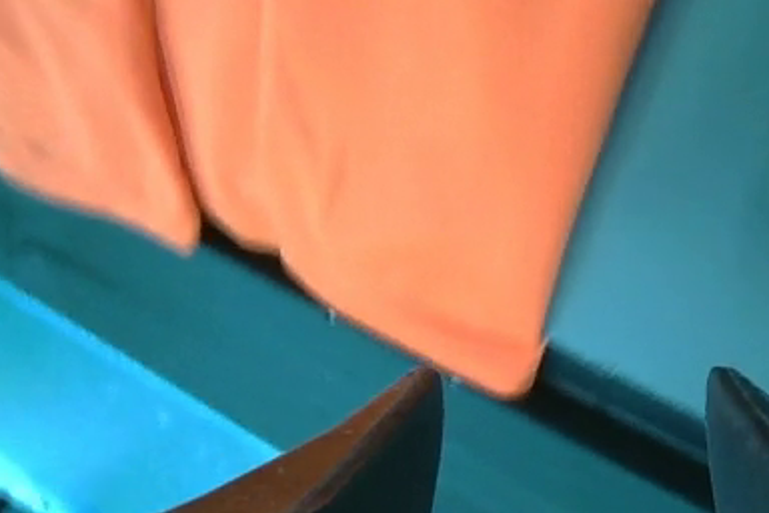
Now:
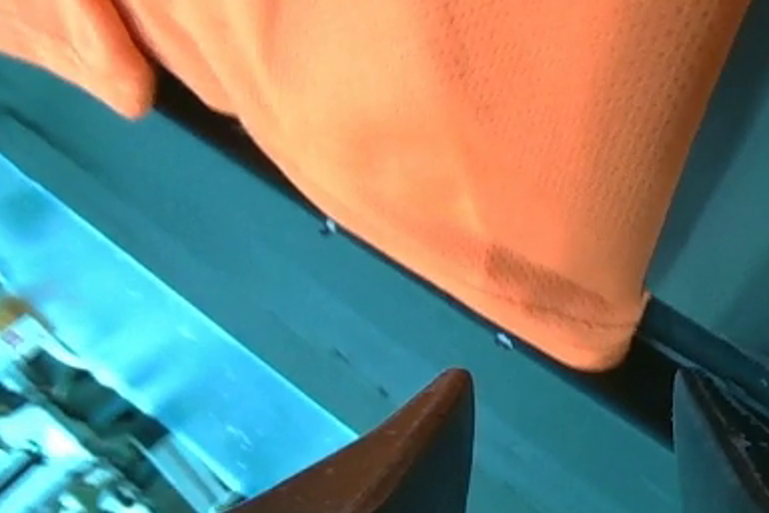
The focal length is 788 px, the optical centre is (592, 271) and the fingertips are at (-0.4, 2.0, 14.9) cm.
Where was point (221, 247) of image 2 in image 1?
[225, 343]
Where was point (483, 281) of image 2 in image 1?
[446, 340]
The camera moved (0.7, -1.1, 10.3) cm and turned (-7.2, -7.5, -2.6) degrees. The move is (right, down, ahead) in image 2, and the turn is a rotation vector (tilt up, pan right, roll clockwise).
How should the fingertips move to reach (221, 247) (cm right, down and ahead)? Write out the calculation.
In image 1: (225, 343)
Lens distortion: small
Corrected for the turn = (225, 343) rotated by (7.2, 7.5, 2.6) degrees = (344, 229)
Shift in x = 344 - 221 = 123 px
Pixels from centre = 344 - 592 = -248 px
Depth = (focal length * move right - pixels from centre * move ahead) / shift = (788 * 0.7 - (-248) * 10.3) / 123 = (551.6 - (-2554.4)) / 123 = 3106 / 123 = 25.3 cm
Right of the camera = (x - centre x) * depth / focal length = (221 - 592) * 25.3 / 788 = -11.9 cm
Down from the camera = (y - centre y) * depth / focal length = (247 - 271) * 25.3 / 788 = -0.8 cm
From the fingertips = (right, down, depth) - fingertips = (-11.9, -0.8, 25.3) - (-0.4, 2.0, 14.9) = (-11.5, -2.8, 10.4) cm
Would the fingertips close on that exact spot? no
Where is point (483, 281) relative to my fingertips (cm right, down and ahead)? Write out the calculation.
In image 1: (446, 340)
Lens distortion: small
Corrected for the turn = (446, 340) rotated by (7.2, 7.5, 2.6) degrees = (550, 236)
Shift in x = 550 - 483 = 67 px
Pixels from centre = 550 - 592 = -42 px
Depth = (focal length * move right - pixels from centre * move ahead) / shift = (788 * 0.7 - (-42) * 10.3) / 67 = (551.6 - (-432.6)) / 67 = 984.2 / 67 = 14.7 cm
Right of the camera = (x - centre x) * depth / focal length = (483 - 592) * 14.7 / 788 = -2.0 cm
Down from the camera = (y - centre y) * depth / focal length = (281 - 271) * 14.7 / 788 = 0.2 cm
From the fingertips = (right, down, depth) - fingertips = (-2.0, 0.2, 14.7) - (-0.4, 2.0, 14.9) = (-1.6, -1.8, -0.2) cm
Would the fingertips close on that exact spot? maybe
